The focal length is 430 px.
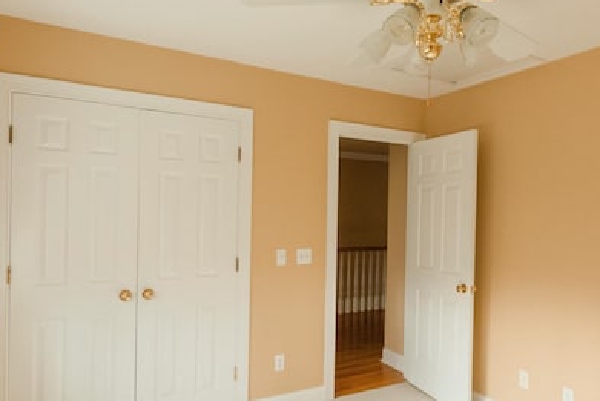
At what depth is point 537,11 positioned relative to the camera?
1973mm

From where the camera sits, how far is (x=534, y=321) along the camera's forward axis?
2.59 meters

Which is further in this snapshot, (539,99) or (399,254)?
(399,254)

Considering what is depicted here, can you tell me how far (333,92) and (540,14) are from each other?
158cm

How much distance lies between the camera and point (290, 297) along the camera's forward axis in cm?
312

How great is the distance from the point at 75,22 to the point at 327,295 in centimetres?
232

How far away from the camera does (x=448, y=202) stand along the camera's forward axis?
3.04 m

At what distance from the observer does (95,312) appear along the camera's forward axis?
2.62 metres

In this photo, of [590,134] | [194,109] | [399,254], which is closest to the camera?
[590,134]

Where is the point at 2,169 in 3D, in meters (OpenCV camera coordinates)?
(-1.52, -0.15, 2.45)

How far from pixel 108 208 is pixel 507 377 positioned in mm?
2792

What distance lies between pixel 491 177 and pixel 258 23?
189cm

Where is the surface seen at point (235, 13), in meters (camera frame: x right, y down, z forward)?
(-0.31, -0.95, 2.26)

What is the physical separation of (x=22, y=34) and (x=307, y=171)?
5.88 feet

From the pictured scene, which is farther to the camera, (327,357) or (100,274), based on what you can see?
(327,357)

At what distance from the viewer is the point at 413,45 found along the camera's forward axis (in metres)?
1.71

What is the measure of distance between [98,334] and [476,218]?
101 inches

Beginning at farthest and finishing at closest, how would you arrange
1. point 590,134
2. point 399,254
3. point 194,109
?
1. point 399,254
2. point 194,109
3. point 590,134

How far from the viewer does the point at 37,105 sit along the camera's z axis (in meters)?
2.53

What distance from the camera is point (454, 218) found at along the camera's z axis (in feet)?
9.76

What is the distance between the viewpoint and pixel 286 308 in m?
3.11

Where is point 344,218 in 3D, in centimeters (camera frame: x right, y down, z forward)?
(74, 30, 671)
